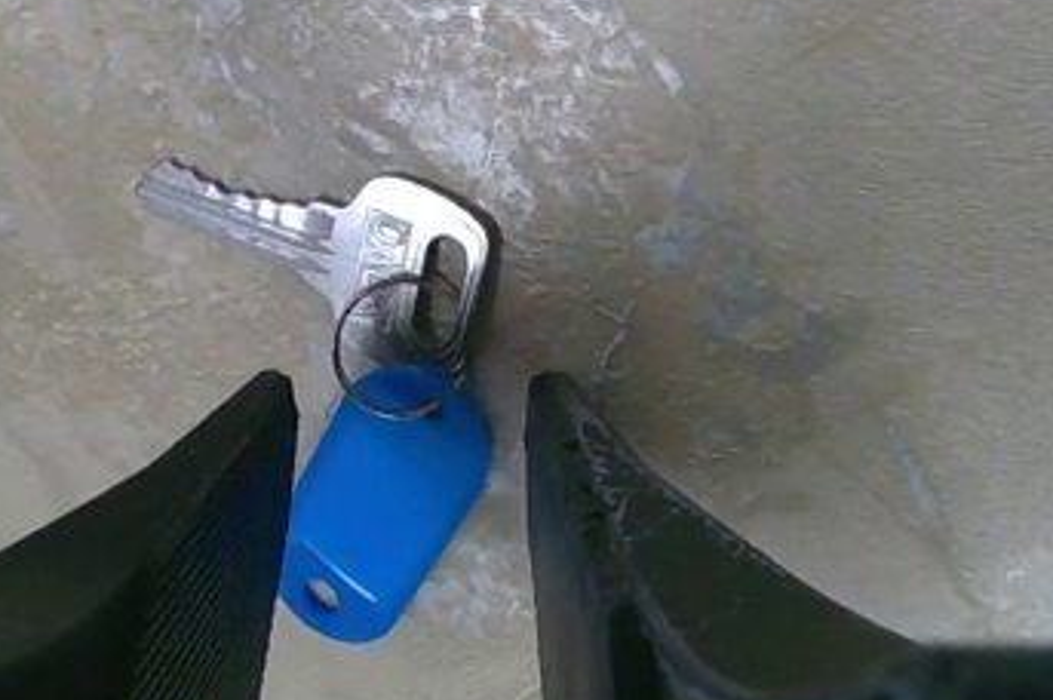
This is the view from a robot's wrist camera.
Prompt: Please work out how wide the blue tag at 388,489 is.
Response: 2.0 centimetres.

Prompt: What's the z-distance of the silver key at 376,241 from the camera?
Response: 15.3 centimetres.

